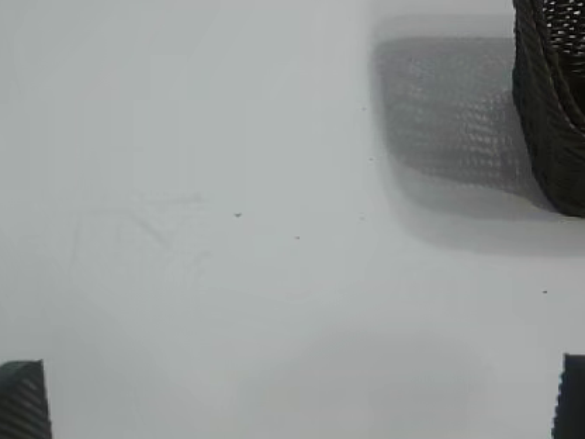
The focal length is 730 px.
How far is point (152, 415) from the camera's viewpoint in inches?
14.52

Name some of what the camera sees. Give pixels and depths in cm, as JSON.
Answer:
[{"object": "basket", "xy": [581, 158], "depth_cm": 40.2}]

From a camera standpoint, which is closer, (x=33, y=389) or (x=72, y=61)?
(x=33, y=389)

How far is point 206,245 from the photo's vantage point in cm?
44.0

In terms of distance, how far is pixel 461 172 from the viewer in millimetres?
485

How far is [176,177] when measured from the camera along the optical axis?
1.560 ft

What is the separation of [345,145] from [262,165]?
0.060 meters

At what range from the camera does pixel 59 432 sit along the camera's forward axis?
361mm

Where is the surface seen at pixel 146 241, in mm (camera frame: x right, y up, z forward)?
(-88, -13, 441)

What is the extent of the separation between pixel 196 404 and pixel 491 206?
0.742 feet

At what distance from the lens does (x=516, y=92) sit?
524mm

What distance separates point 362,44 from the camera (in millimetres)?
567

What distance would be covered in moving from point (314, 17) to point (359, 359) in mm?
308

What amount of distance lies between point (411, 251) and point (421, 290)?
29 millimetres

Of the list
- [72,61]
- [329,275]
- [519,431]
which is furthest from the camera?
[72,61]

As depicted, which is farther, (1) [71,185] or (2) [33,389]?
(1) [71,185]

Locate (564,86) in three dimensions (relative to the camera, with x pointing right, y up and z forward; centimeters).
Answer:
(15.4, 7.5, 41.1)

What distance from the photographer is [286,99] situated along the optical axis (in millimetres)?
526
